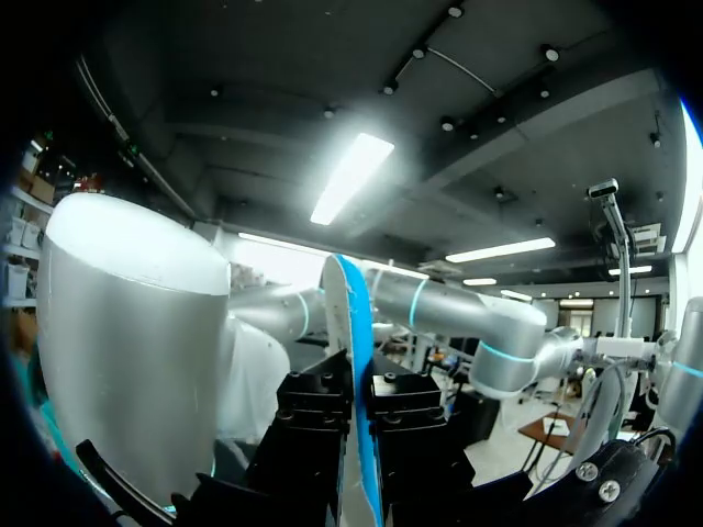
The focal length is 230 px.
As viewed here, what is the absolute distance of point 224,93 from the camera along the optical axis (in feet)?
5.613

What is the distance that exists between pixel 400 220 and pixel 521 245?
2.209m

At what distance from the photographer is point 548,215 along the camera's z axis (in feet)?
8.777

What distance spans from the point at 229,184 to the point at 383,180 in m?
2.979

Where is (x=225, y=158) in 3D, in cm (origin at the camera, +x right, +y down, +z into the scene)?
(-211.0, -177.5, 295.4)

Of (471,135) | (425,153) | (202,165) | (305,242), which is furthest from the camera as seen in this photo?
(305,242)

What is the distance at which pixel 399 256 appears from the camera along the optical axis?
5.321 meters

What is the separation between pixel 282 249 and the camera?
5.178 metres

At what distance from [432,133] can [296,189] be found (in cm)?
244.5

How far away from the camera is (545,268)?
453.7 centimetres

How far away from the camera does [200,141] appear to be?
2511 millimetres

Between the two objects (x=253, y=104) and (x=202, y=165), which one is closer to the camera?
(x=253, y=104)

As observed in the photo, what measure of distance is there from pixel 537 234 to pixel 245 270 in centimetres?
611.6

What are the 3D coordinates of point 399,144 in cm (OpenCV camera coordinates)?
(47.1, -143.6, 235.3)

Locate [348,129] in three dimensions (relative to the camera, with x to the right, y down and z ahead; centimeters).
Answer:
(-10.4, -157.1, 224.9)

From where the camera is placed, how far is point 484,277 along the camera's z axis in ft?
19.368

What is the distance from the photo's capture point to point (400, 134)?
2201 mm

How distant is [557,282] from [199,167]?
9227 mm

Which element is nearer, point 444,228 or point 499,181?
point 499,181

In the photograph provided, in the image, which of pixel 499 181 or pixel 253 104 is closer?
pixel 253 104

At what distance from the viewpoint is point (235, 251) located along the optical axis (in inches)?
191.77

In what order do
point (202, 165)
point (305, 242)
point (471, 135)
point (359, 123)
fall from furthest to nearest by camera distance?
point (305, 242), point (202, 165), point (359, 123), point (471, 135)

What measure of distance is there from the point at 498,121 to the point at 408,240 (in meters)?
3.663
